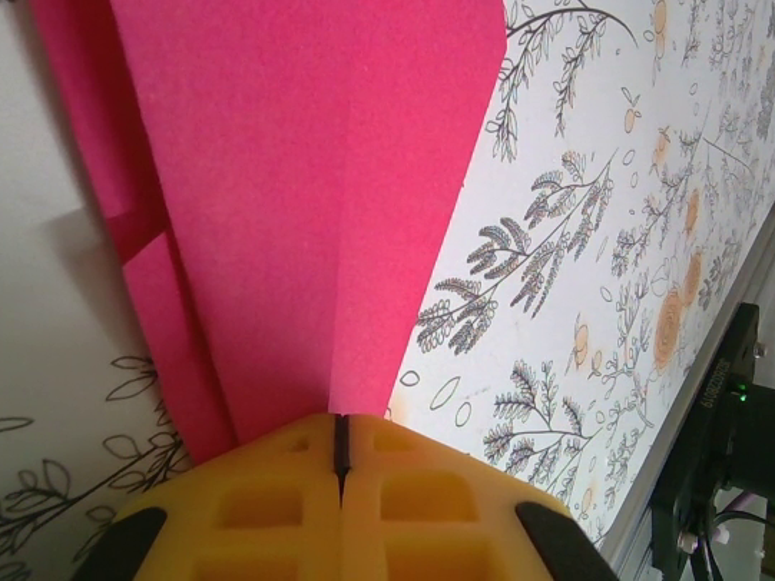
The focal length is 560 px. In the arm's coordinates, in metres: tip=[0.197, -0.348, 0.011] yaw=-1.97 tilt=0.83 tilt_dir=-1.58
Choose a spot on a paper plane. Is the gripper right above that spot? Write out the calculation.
Paper plane: pixel (297, 152)
Spot straight below the gripper: (324, 434)
Offset right in the image ≈ -0.009 m
Offset up in the image ≈ 0.049 m
Image right, in the arm's axes = (cos(yaw), sin(yaw)) = (cos(-1.97), sin(-1.97)) = (-0.389, -0.921)
Image up, in the arm's axes = (-sin(yaw), cos(yaw)) = (0.921, -0.389)
Move = offset right × image right + offset up × image up = -0.009 × (-0.389, -0.921) + 0.049 × (0.921, -0.389) = (0.049, -0.011) m
Target = tip + move = (0.197, -0.348) + (0.049, -0.011) = (0.246, -0.359) m
Distance to move = √(0.049² + (-0.011)²) = 0.050 m
Lined up (within 0.02 m)? 0.050 ≥ 0.02, so no
